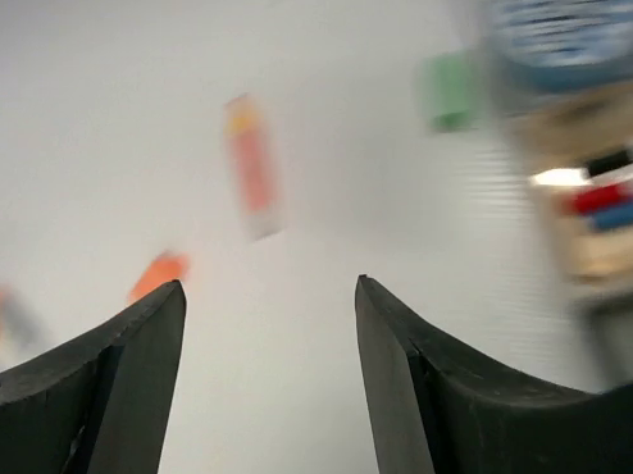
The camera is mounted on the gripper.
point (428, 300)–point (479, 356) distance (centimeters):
21
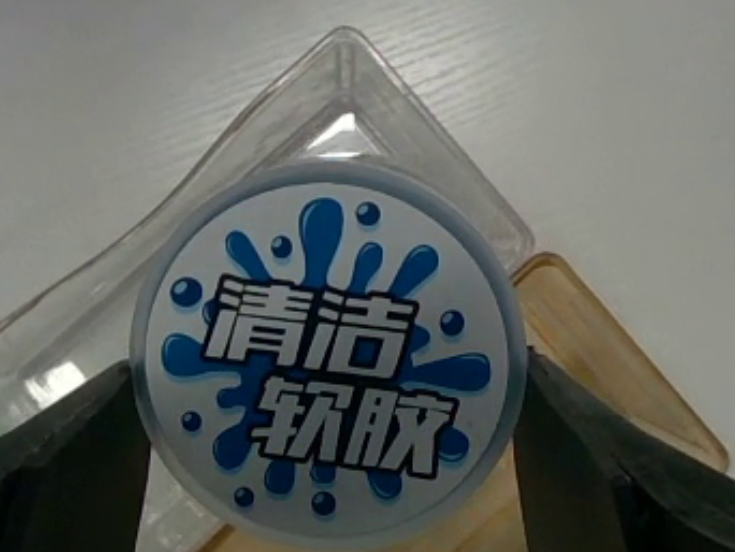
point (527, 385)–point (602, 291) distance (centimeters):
18
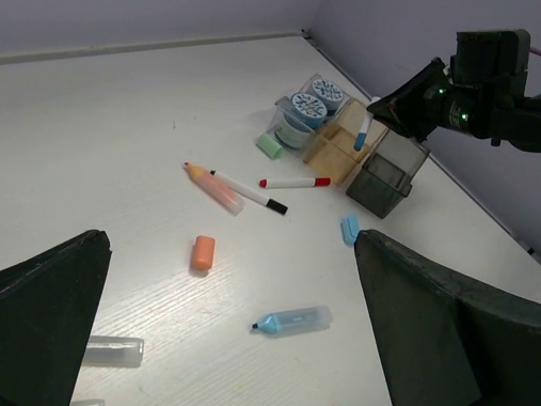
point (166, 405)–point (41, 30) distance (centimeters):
57
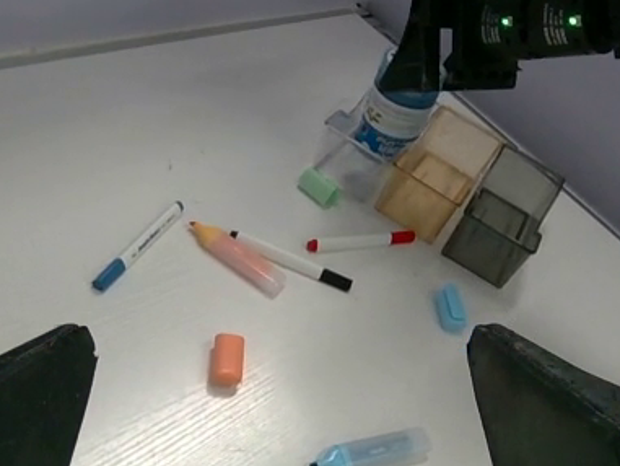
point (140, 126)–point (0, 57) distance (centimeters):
17
